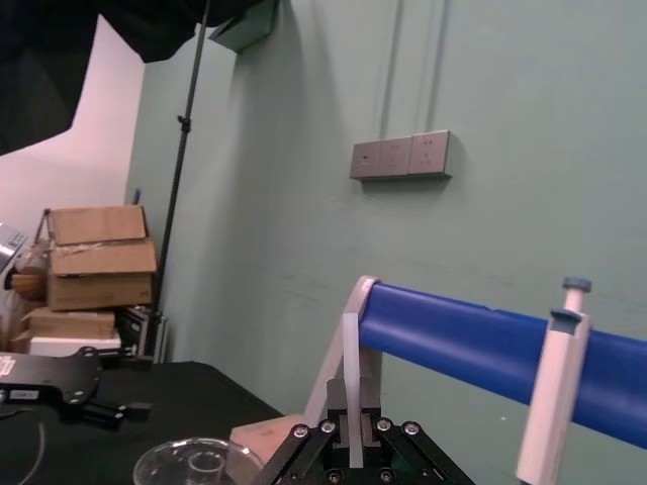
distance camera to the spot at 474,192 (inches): 30.8
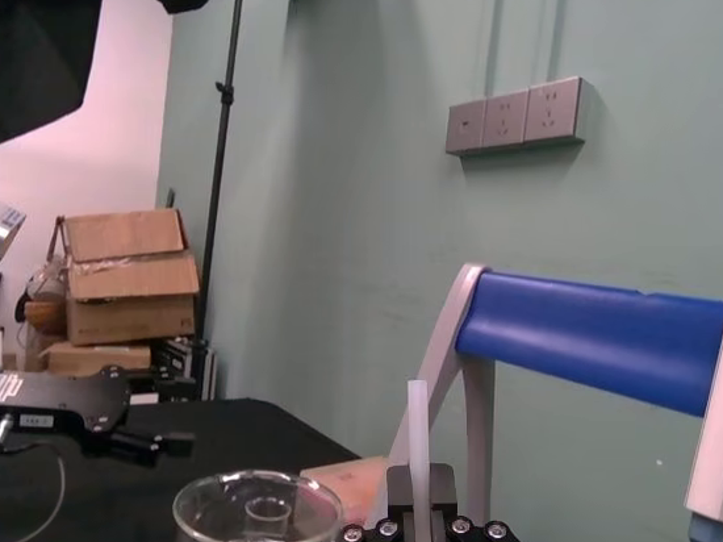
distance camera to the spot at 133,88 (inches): 103.9
